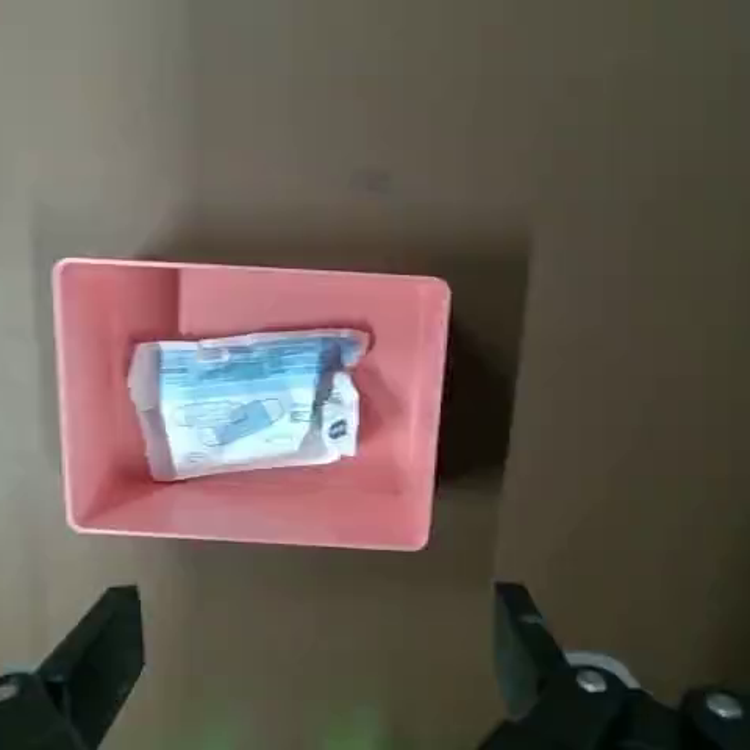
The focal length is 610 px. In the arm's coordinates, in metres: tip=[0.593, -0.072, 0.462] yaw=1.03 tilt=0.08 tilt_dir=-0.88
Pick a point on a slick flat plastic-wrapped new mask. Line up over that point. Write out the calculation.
Slick flat plastic-wrapped new mask: pixel (253, 402)
Where the gripper would land: (358, 358)
Error right in the image ≈ -0.087 m
Error up in the image ≈ -0.034 m
Image right, in the arm's axes = (cos(yaw), sin(yaw)) = (cos(1.03), sin(1.03)) = (0.515, 0.857)
Image up, in the arm's axes = (-sin(yaw), cos(yaw)) = (-0.857, 0.515)
Move = error right × image right + error up × image up = -0.087 × (0.515, 0.857) + (-0.034) × (-0.857, 0.515) = (-0.016, -0.092) m
Target = tip + move = (0.593, -0.072) + (-0.016, -0.092) = (0.577, -0.164) m
Distance to move = √((-0.016)² + (-0.092)²) = 0.093 m
Lined up already (within 0.02 m)? 0.093 ≥ 0.02, so no
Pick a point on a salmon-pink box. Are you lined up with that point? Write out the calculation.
Salmon-pink box: pixel (416, 405)
Where the gripper would land: (358, 358)
Error right in the image ≈ 0.050 m
Error up in the image ≈ -0.042 m
Image right, in the arm's axes = (cos(yaw), sin(yaw)) = (cos(1.03), sin(1.03)) = (0.515, 0.857)
Image up, in the arm's axes = (-sin(yaw), cos(yaw)) = (-0.857, 0.515)
Move = error right × image right + error up × image up = 0.050 × (0.515, 0.857) + (-0.042) × (-0.857, 0.515) = (0.062, 0.021) m
Target = tip + move = (0.593, -0.072) + (0.062, 0.021) = (0.655, -0.051) m
Distance to move = √(0.062² + 0.021²) = 0.065 m
Lined up (within 0.02 m)? 0.065 ≥ 0.02, so no
